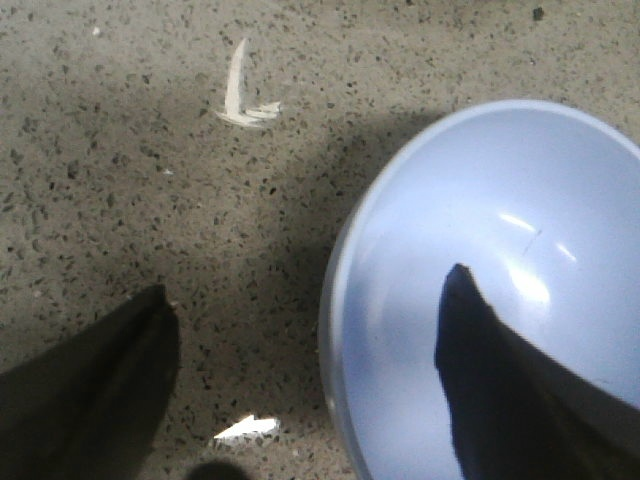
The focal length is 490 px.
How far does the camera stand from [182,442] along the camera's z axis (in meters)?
0.15

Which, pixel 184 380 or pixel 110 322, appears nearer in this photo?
pixel 110 322

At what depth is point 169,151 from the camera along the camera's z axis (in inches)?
6.47

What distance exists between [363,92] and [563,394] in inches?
5.56

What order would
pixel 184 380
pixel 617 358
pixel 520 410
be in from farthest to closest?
1. pixel 617 358
2. pixel 184 380
3. pixel 520 410

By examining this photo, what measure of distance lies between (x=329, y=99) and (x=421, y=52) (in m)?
0.05

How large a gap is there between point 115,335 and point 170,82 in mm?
107

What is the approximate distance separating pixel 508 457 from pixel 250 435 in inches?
3.82

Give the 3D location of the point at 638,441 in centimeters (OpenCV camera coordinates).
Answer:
(4.1, 2.9, 6.4)

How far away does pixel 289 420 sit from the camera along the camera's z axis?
6.47 inches

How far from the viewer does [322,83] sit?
0.614 feet

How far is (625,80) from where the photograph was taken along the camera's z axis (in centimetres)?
24.4

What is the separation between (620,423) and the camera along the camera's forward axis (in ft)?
0.22

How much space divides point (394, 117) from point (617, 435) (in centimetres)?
14.7

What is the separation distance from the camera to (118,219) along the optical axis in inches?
6.13

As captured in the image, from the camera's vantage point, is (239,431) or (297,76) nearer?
(239,431)

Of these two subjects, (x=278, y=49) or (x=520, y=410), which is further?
(x=278, y=49)

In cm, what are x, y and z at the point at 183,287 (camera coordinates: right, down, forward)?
(-4.4, 2.3, 15.9)

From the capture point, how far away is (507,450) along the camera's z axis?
0.279ft

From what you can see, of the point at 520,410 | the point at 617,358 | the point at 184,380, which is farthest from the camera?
the point at 617,358

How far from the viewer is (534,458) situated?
3.07 inches

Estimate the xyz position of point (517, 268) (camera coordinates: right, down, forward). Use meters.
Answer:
(0.075, 0.019, 0.189)

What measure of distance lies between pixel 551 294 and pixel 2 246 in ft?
0.61
